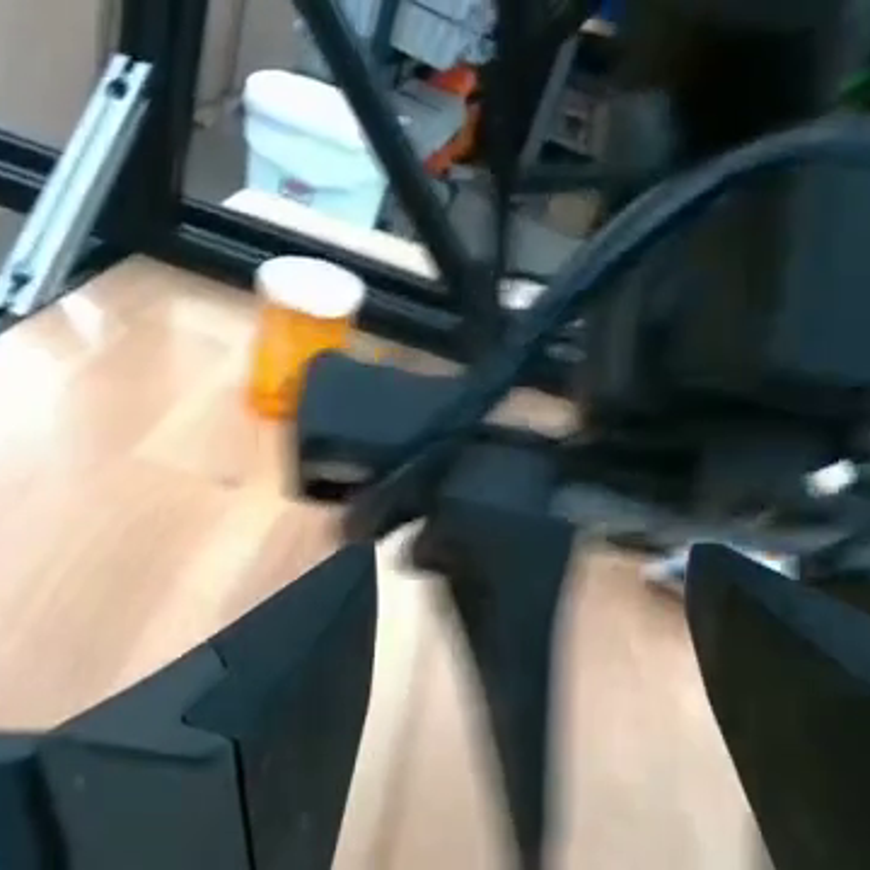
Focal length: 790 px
the orange bottle horizontal side vs hand: Left
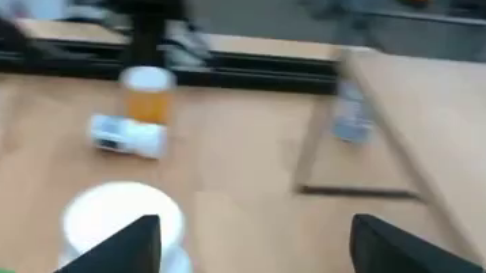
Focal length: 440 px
the white bottle at (110,204) horizontal side vs hand: Left
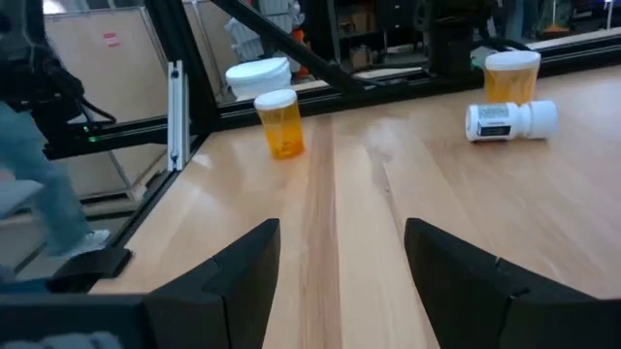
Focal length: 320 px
the bottles horizontal side vs hand: Left
